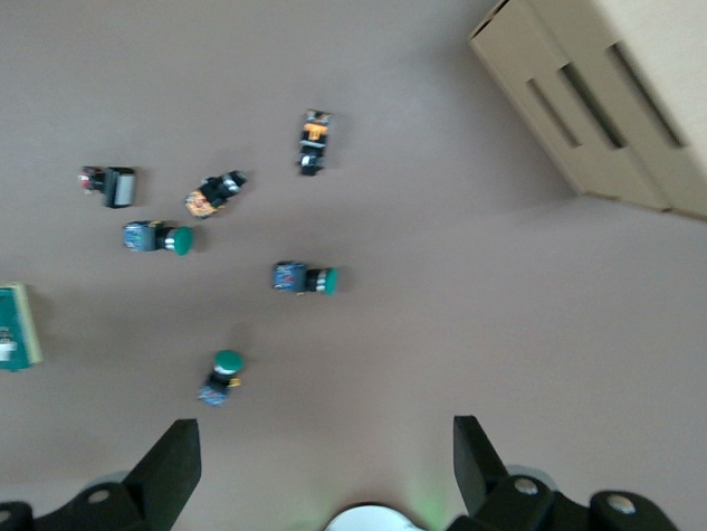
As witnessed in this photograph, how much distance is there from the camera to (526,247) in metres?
0.567

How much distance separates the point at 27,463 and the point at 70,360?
0.209 metres

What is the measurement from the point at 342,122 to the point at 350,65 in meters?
0.066

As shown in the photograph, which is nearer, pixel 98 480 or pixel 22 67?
pixel 22 67

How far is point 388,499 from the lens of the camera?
2.234 ft

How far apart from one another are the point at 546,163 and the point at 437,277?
0.199 m

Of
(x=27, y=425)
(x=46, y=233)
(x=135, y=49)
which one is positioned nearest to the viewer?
(x=135, y=49)

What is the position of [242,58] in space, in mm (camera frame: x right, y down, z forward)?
(-133, -248, 517)

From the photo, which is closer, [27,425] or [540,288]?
[540,288]

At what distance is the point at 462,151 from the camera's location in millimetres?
538

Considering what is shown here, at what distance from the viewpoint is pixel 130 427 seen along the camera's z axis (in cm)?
66.2

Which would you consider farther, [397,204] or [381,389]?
[381,389]

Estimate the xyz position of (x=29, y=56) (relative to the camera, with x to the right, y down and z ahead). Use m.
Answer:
(-0.394, -0.254, 0.525)

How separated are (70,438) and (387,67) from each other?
0.716 m

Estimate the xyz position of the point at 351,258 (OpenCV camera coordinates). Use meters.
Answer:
(-0.003, -0.009, 0.579)

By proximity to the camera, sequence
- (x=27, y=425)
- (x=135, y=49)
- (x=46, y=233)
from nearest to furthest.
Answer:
(x=135, y=49) → (x=46, y=233) → (x=27, y=425)

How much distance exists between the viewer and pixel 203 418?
0.653 metres

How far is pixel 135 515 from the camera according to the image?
9.4cm

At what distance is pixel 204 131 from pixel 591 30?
0.428m

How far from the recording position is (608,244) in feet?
1.845

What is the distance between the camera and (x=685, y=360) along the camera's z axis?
60.2cm

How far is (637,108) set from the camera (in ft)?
1.031

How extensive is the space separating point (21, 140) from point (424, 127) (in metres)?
0.514
